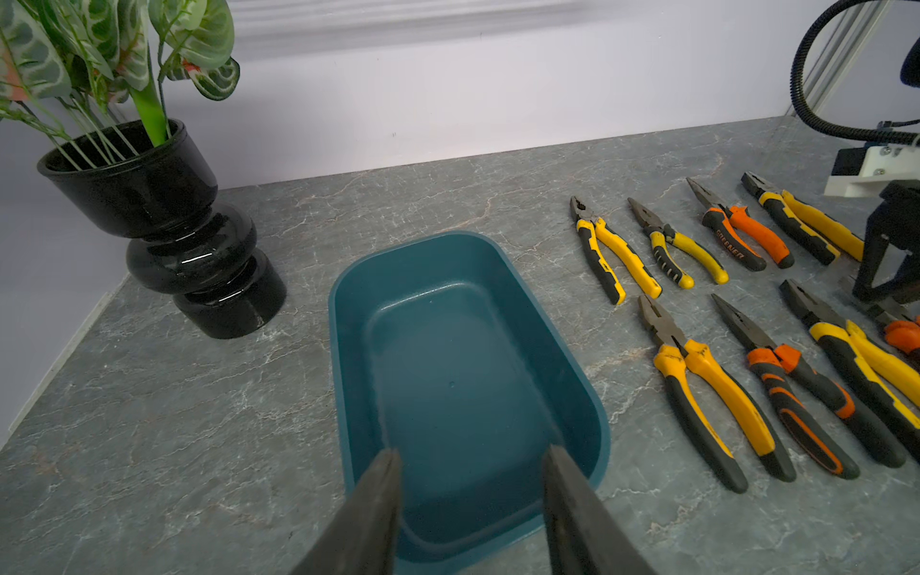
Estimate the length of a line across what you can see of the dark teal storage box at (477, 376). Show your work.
True span ~ 17.0 cm
Endpoints: (341, 461), (555, 328)
Span in the image = sqrt((555 - 341)**2 + (461 - 328)**2) = 252 px
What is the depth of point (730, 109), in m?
0.608
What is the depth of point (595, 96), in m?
0.565
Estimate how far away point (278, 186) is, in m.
0.552
